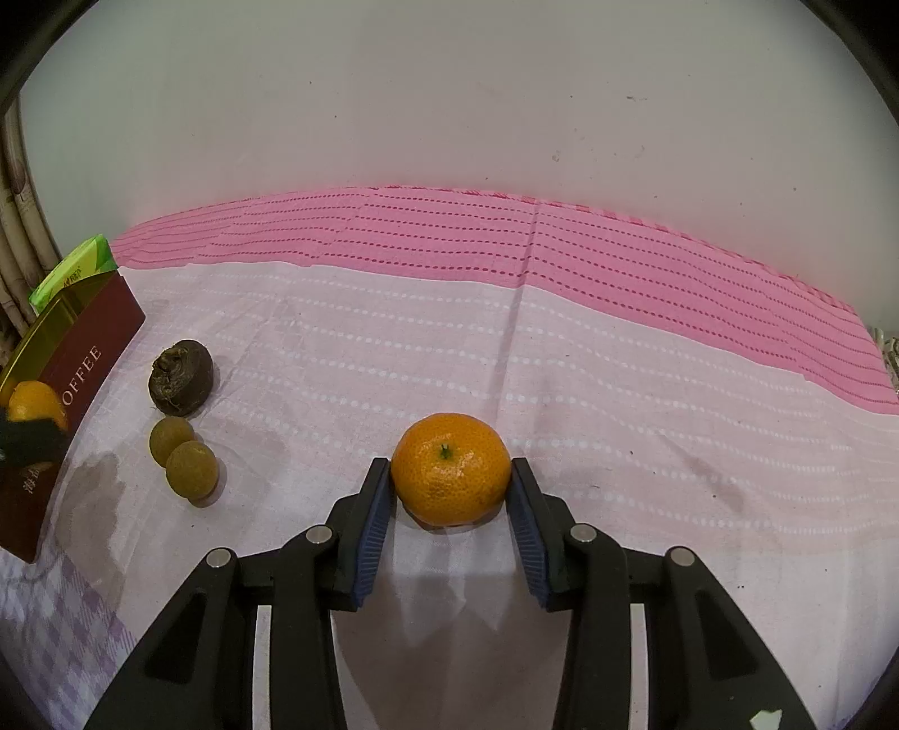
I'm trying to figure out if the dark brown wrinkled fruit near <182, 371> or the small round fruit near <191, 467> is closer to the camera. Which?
the small round fruit
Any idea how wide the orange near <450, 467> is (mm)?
approx. 38 millimetres
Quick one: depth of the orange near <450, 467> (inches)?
approx. 4.0 inches
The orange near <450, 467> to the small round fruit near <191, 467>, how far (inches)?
approx. 4.1 inches
